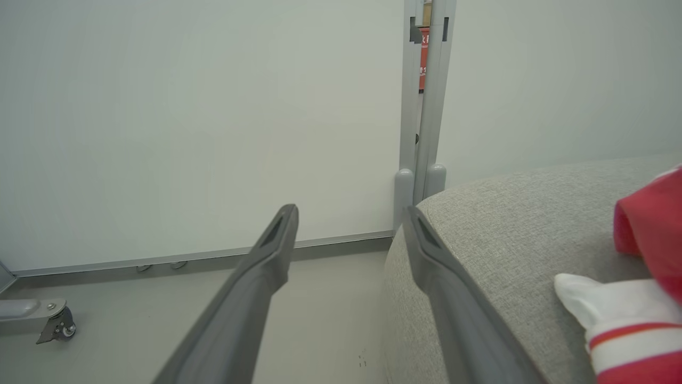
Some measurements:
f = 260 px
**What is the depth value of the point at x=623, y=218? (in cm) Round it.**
14 cm

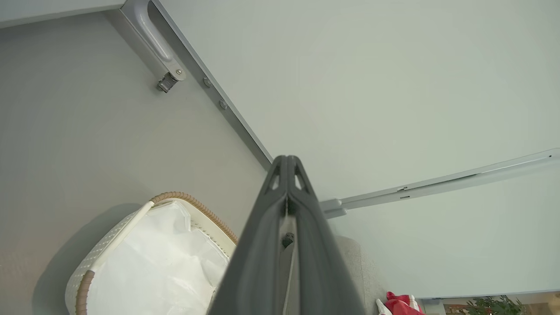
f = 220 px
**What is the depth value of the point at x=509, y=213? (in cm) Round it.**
76 cm

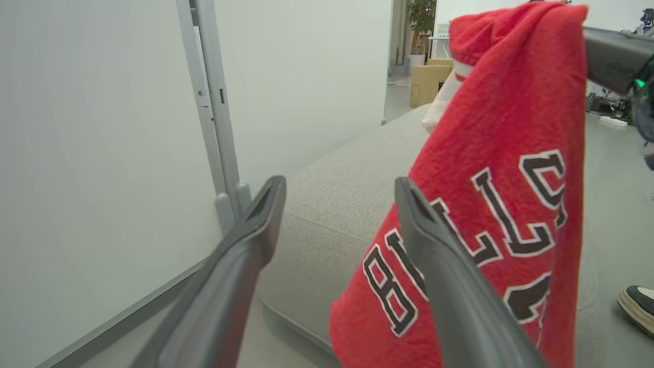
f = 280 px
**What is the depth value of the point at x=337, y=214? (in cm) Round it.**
45 cm

